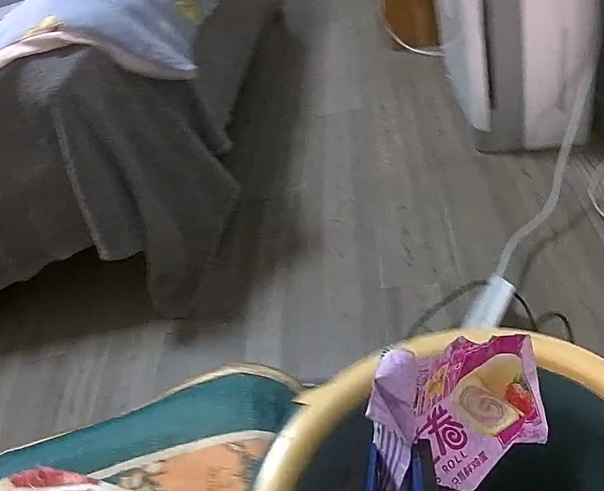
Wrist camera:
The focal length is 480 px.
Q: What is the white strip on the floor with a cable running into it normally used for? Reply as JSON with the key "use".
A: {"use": "supplying electrical power to plugged-in devices"}
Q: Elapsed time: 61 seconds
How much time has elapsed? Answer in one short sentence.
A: The elapsed time is 61 seconds.
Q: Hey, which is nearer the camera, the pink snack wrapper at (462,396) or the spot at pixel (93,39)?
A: The pink snack wrapper at (462,396)
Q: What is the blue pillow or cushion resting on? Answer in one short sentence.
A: It is resting on a surface covered with dark grey fabric.
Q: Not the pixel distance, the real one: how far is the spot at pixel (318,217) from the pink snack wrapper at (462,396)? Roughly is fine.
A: Approx. 74 cm
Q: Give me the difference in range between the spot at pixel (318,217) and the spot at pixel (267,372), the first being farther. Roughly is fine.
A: Approx. 49 cm
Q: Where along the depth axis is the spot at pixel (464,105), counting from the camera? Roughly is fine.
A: Approx. 92 cm
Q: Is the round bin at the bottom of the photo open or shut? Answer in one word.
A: Open
